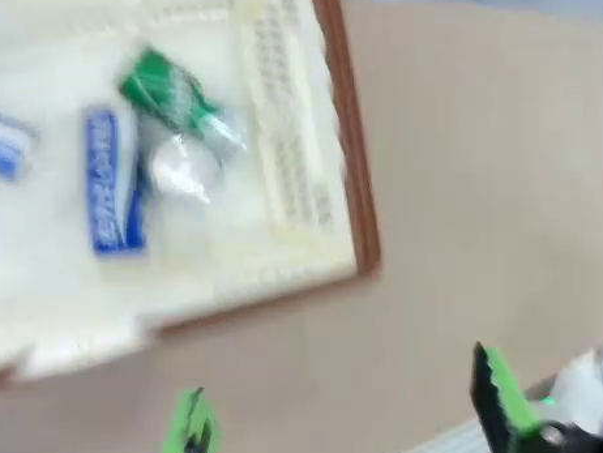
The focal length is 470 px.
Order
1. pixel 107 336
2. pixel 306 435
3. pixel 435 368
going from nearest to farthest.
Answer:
1. pixel 107 336
2. pixel 306 435
3. pixel 435 368

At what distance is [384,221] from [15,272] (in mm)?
395

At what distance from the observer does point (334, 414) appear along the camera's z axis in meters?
0.538

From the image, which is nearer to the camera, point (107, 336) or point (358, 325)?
point (107, 336)

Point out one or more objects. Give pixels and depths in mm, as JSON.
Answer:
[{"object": "Shopping basket", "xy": [342, 111], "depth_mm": 285}, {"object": "green can", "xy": [169, 95], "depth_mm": 392}]

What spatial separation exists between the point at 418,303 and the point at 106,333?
402 mm

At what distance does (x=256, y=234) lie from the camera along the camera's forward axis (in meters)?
0.473

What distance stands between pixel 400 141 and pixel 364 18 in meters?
0.147

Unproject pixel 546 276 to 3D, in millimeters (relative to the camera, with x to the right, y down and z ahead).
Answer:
(367, 70, 644)

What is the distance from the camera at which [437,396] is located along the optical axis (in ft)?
1.946

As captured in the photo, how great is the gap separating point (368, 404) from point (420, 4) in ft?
1.621

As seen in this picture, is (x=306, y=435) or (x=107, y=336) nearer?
(x=107, y=336)

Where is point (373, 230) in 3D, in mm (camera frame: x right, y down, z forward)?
(46, 2, 298)

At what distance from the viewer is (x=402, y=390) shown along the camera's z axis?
22.44 inches

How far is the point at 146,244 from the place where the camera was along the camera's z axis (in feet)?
1.444

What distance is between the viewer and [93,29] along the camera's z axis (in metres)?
0.363

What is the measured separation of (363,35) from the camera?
501mm

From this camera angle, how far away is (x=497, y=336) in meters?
0.620
